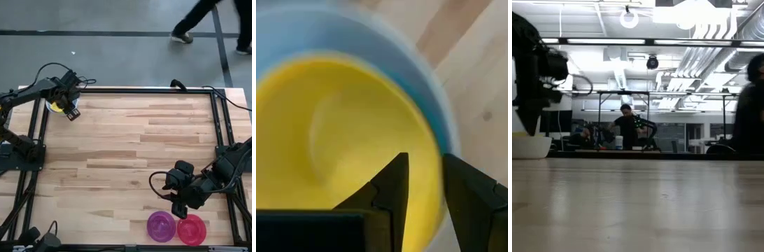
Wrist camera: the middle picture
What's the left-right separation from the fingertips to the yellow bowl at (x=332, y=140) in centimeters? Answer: Left 6.9 centimetres
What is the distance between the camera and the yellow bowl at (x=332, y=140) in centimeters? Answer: 17.8 centimetres
